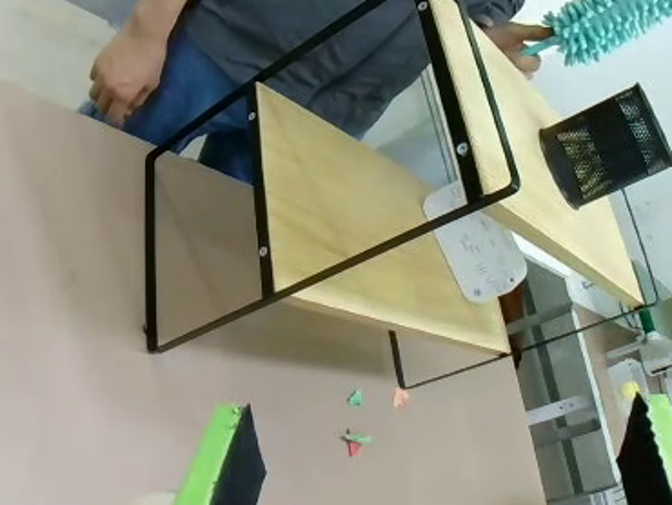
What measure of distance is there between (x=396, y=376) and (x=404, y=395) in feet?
0.086

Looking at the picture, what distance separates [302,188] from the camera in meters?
0.562

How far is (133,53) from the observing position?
0.639 meters

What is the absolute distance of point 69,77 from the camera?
170.2 cm

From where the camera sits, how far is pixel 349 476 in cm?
71.6

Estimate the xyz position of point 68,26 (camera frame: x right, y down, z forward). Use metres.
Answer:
(-0.795, -0.655, 1.753)

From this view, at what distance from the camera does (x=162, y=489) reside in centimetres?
52.4

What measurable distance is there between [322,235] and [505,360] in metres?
0.725

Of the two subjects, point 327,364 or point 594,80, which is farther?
point 594,80

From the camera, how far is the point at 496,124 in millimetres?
418

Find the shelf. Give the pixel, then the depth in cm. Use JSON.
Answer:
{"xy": [378, 178], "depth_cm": 67.6}

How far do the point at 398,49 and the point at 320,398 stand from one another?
0.416 m

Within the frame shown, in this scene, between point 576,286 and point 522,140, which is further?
point 576,286

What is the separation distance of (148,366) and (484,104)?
0.360m

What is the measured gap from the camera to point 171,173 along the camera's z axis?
2.231ft

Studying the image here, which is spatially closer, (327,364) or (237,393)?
(237,393)

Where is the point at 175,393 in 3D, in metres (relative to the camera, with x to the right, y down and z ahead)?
(-0.146, 0.127, 0.577)

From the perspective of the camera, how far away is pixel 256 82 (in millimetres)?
569
